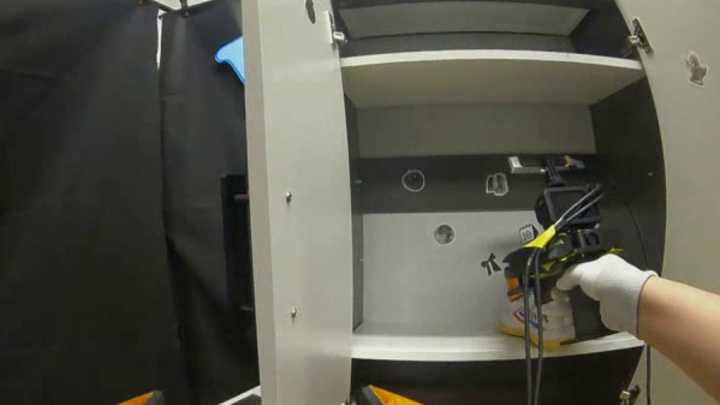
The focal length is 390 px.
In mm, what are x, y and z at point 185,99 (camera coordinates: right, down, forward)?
(-466, -337, 953)

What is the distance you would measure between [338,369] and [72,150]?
29.53 inches

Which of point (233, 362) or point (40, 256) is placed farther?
point (233, 362)

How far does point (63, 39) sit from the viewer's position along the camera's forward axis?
2.068ft

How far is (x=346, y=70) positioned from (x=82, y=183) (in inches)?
25.15

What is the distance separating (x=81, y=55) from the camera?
2.249 ft

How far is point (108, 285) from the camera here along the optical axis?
71.6 cm

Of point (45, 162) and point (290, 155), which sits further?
point (45, 162)

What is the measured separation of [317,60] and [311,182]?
152mm

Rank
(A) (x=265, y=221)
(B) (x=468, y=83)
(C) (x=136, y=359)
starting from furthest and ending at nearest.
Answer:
(C) (x=136, y=359), (B) (x=468, y=83), (A) (x=265, y=221)

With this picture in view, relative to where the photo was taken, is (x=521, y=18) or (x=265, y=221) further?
(x=521, y=18)

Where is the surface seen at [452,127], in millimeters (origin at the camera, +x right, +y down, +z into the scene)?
(165, -146, 650)

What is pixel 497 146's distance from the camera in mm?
642

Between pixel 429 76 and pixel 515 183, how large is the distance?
0.858 ft

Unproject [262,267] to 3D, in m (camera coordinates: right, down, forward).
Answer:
(-0.060, 0.046, 0.231)

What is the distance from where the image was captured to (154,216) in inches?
34.39

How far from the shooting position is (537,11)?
0.559 m

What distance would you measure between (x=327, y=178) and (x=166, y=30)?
100.5 centimetres

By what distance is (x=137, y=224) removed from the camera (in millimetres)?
822

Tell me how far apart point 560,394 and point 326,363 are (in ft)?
1.678

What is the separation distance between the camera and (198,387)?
914 millimetres

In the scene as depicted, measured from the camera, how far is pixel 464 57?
0.452 metres

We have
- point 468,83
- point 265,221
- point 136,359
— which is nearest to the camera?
point 265,221
